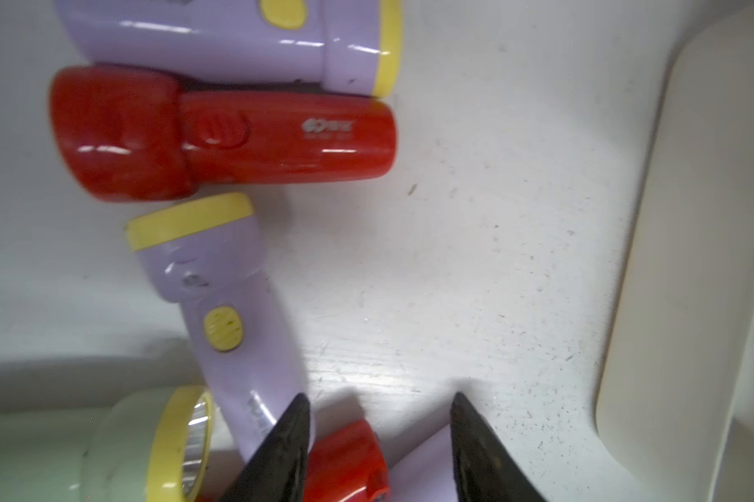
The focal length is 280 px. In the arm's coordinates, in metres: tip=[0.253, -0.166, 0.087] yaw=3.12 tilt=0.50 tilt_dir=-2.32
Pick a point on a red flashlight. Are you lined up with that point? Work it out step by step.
Red flashlight: at (348, 460)
Spot straight below the gripper: (333, 324)
Error right in the image ≈ 0.001 m
Error up in the image ≈ -0.060 m
Image right, in the arm's axes = (cos(yaw), sin(yaw)) = (cos(3.12), sin(3.12)) = (-1.000, 0.022)
Image up, in the arm's axes = (-sin(yaw), cos(yaw)) = (-0.022, -1.000)
Move = error right × image right + error up × image up = 0.001 × (-1.000, 0.022) + (-0.060) × (-0.022, -1.000) = (0.000, 0.060) m
Target = tip + move = (0.253, -0.166) + (0.000, 0.060) = (0.253, -0.106) m
Distance to move = √(0.000² + 0.060²) = 0.060 m
Lined up (within 0.02 m)? 0.060 ≥ 0.02, so no
